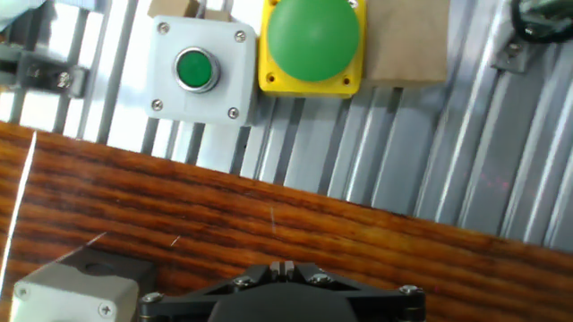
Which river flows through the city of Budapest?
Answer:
The Danube flows through Budapest.
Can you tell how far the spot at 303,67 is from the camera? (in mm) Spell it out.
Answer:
two hundred fifty-seven millimetres
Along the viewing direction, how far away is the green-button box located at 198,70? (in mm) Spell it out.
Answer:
two hundred sixty-four millimetres
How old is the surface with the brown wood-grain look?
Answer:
The photo can't show how old that surface is.
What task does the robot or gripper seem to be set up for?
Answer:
Possibly pressing a button
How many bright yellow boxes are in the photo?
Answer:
Just one
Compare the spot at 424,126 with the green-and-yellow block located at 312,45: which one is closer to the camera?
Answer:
the green-and-yellow block located at 312,45
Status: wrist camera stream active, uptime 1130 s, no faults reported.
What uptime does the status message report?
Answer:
The reported uptime is 1130 s.
